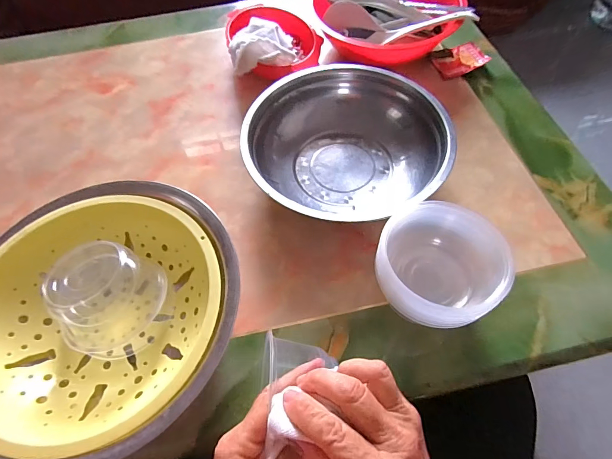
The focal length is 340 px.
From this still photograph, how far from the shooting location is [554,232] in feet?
1.41

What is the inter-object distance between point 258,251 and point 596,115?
1.93 meters

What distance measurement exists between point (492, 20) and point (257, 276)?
1577mm

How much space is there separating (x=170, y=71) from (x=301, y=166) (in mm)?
333

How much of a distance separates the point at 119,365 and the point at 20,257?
0.16 m

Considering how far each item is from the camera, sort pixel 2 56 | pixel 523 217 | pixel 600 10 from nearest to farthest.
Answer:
1. pixel 523 217
2. pixel 2 56
3. pixel 600 10

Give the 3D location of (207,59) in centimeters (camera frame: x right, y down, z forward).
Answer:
(-18.2, -31.5, 63.1)

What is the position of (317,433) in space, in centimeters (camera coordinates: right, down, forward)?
(0.7, 12.6, 21.2)

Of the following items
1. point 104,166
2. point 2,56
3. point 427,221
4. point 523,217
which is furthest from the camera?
point 2,56

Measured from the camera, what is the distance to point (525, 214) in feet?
1.47

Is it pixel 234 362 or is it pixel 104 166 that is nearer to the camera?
pixel 234 362

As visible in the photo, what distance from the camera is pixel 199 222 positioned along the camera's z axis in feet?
1.25

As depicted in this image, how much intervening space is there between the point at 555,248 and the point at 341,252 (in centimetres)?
25.6

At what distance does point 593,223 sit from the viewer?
1.442 feet

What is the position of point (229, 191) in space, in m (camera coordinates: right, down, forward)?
(-0.108, -0.053, 0.480)

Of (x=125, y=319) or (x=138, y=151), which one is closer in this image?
(x=125, y=319)

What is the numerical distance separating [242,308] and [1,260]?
262mm

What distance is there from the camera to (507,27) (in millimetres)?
1407

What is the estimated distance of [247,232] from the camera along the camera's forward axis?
1.474 feet

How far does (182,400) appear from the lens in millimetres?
289

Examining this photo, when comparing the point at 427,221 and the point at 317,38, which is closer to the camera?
the point at 427,221

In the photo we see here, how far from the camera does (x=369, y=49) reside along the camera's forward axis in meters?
0.56

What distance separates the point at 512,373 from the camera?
363 mm
